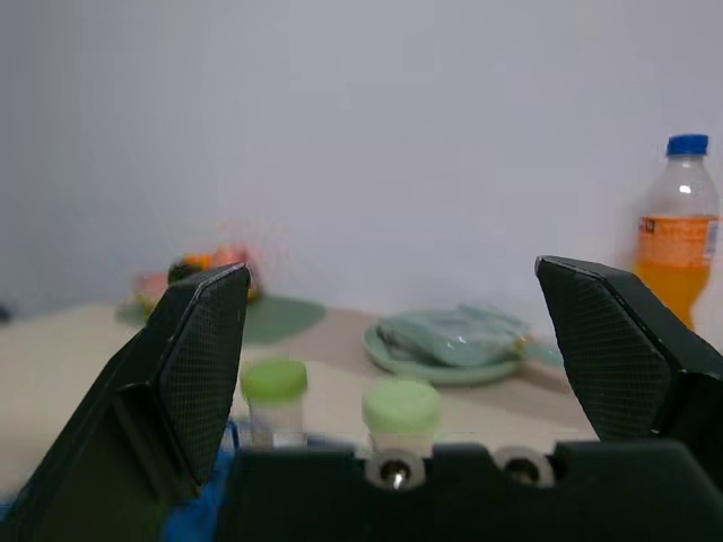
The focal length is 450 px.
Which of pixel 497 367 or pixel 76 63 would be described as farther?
pixel 76 63

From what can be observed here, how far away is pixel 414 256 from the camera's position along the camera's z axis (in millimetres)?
628

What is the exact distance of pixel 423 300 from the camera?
0.632 meters

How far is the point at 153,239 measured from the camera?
0.871 m

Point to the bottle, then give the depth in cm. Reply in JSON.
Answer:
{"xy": [677, 242], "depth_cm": 40.7}

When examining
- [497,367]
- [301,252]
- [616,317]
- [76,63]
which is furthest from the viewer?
[76,63]

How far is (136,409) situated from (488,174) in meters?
0.553

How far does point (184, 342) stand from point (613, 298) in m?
0.070

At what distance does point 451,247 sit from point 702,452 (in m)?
0.545

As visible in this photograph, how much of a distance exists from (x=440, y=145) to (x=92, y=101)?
0.721 metres

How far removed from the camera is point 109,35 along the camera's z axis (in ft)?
2.731

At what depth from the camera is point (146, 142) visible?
0.841 m

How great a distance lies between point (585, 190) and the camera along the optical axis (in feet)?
1.666

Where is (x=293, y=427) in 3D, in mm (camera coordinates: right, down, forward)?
(-32, 78, 222)

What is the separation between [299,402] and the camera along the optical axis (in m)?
0.220

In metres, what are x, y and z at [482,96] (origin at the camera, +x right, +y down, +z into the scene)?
(0.154, -0.213, 0.545)

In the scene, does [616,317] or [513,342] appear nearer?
[616,317]

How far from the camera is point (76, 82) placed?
888 mm
